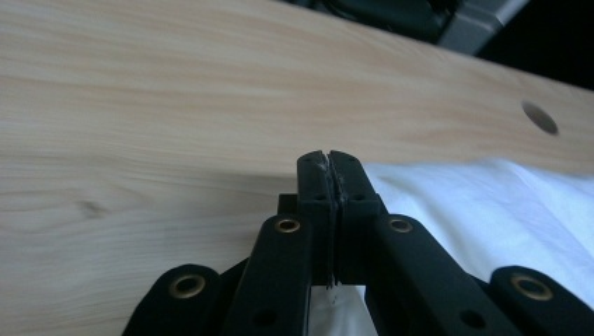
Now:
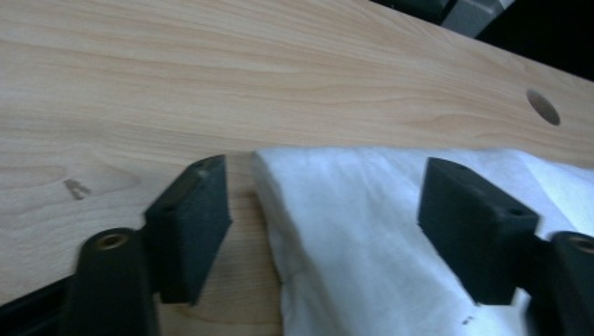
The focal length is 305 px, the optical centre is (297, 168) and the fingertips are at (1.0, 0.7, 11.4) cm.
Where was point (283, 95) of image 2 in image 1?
[282, 117]
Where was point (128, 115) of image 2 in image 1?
[139, 141]
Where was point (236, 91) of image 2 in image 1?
[237, 115]
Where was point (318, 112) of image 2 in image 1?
[316, 132]
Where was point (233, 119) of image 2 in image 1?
[235, 141]
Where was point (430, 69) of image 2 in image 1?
[425, 87]
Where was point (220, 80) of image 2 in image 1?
[223, 106]
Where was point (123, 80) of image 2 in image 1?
[134, 109]
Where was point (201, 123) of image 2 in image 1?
[206, 146]
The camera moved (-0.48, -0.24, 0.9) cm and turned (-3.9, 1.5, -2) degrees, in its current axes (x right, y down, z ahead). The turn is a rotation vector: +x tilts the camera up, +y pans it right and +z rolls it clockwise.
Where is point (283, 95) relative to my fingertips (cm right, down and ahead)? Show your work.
Match in image 1: (282, 117)
Lens distortion: small
Corrected for the turn = (282, 117) rotated by (3.9, -1.5, 2) degrees = (276, 95)
Parallax in x = 276 - 283 = -7 px, too small to triangulate
Depth ≈ 18.2 cm
Right of the camera = (x - centre x) * depth / focal length = (283 - 297) * 18.2 / 305 = -0.8 cm
Down from the camera = (y - centre y) * depth / focal length = (95 - 168) * 18.2 / 305 = -4.4 cm
From the fingertips = (right, down, depth) - fingertips = (-0.8, -4.4, 18.2) - (1.0, 0.7, 11.4) = (-1.8, -5.1, 6.8) cm
Between the fingers? no
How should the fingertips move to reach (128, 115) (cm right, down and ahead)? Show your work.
Match in image 1: (139, 141)
Lens distortion: small
Corrected for the turn = (139, 141) rotated by (3.9, -1.5, 2) degrees = (129, 114)
Parallax in x = 129 - 128 = 1 px, too small to triangulate
Depth ≈ 13.7 cm
Right of the camera = (x - centre x) * depth / focal length = (128 - 297) * 13.7 / 305 = -7.6 cm
Down from the camera = (y - centre y) * depth / focal length = (115 - 168) * 13.7 / 305 = -2.4 cm
From the fingertips = (right, down, depth) - fingertips = (-7.6, -2.4, 13.7) - (1.0, 0.7, 11.4) = (-8.6, -3.1, 2.3) cm
Between the fingers? no
